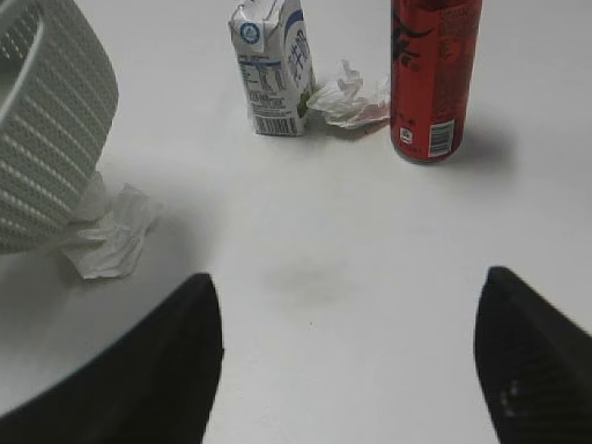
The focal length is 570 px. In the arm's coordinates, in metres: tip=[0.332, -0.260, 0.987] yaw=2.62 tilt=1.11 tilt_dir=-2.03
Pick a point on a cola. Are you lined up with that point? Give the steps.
Cola: pixel (437, 51)
Where the gripper would land, going straight down: below the picture
Error right in the picture ≈ 0.045 m
Error up in the picture ≈ 0.231 m
Picture right, in the arm's axes = (cos(yaw), sin(yaw)) = (cos(2.62), sin(2.62)) = (-0.867, 0.498)
Picture up, in the arm's axes = (-sin(yaw), cos(yaw)) = (-0.498, -0.867)
Move = error right × picture right + error up × picture up = 0.045 × (-0.867, 0.498) + 0.231 × (-0.498, -0.867) = (-0.154, -0.178) m
Goal = tip + move = (0.332, -0.260) + (-0.154, -0.178) = (0.178, -0.438) m
Length of the move = √((-0.154)² + (-0.178)²) = 0.235 m
Lined up (within 0.02 m)? 0.235 ≥ 0.02, so no
